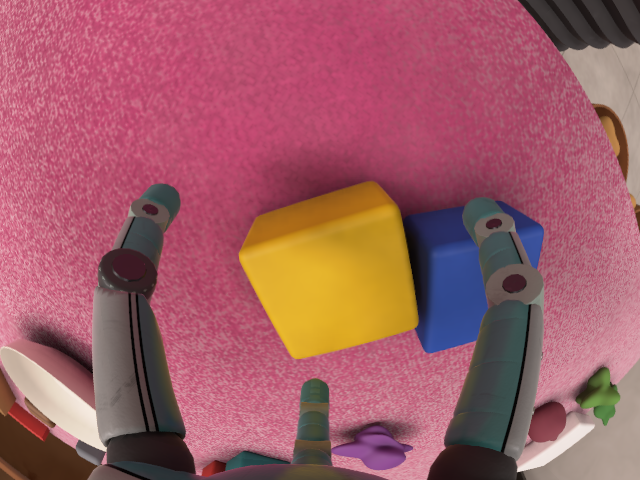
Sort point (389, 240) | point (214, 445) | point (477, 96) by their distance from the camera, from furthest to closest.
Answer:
point (214, 445)
point (477, 96)
point (389, 240)

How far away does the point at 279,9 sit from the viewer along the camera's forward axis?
138mm

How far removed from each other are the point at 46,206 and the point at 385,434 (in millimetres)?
476

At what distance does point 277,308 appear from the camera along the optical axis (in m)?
0.160

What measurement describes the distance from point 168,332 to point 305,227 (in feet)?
0.663

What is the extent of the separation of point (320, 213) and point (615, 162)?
330 mm

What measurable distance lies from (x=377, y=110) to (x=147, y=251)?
157 mm

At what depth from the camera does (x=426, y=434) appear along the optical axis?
362 millimetres

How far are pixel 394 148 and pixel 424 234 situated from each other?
0.062 meters

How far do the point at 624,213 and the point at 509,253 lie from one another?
0.349 m

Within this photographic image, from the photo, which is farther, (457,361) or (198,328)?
(457,361)

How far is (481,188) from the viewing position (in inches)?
7.64

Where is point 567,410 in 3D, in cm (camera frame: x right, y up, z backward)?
(63.8, -44.0, -43.7)

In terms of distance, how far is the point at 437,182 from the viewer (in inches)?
7.55

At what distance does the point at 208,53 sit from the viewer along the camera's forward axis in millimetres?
149

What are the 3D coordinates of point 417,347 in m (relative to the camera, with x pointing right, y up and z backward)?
(0.099, -0.109, -0.263)

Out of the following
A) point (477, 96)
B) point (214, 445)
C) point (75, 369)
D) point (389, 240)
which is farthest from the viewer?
point (214, 445)

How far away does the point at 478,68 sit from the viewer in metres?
0.155

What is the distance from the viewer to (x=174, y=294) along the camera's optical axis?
0.744 ft

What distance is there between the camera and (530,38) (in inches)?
5.49

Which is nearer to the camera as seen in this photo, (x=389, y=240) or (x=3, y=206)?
(x=389, y=240)

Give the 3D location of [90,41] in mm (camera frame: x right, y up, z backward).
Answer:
(-178, 154, -130)
